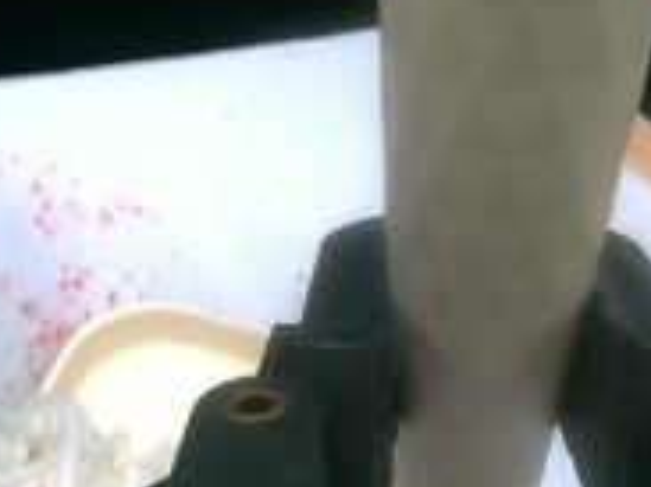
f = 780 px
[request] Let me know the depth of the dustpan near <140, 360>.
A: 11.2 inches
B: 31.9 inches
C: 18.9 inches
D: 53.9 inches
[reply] A
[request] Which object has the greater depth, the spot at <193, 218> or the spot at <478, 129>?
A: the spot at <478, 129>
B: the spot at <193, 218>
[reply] B
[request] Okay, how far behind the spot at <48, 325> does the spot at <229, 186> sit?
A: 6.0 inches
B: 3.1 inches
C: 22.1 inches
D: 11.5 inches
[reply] B
